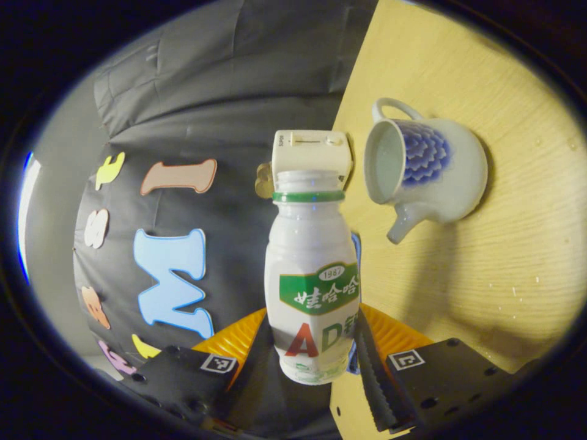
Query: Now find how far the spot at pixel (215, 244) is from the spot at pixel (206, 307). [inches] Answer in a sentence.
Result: The distance of the spot at pixel (206, 307) from the spot at pixel (215, 244) is about 8.1 in.
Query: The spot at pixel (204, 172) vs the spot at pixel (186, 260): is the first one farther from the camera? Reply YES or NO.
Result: YES
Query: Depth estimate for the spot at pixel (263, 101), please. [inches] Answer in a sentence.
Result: The estimated depth of the spot at pixel (263, 101) from the camera is 23.4 in.
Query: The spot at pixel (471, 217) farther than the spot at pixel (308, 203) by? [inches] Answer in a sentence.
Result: The spot at pixel (471, 217) is farther from the camera than the spot at pixel (308, 203) by 1.2 in.
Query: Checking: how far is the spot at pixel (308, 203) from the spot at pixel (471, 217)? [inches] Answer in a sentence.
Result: The spot at pixel (308, 203) and the spot at pixel (471, 217) sit about 6.1 in from each other.
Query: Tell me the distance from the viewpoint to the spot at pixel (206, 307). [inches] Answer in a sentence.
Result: The spot at pixel (206, 307) has a depth from the camera of 17.6 in.
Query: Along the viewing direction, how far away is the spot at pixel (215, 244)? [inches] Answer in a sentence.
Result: Measured from the camera, the spot at pixel (215, 244) is 20.0 in away.
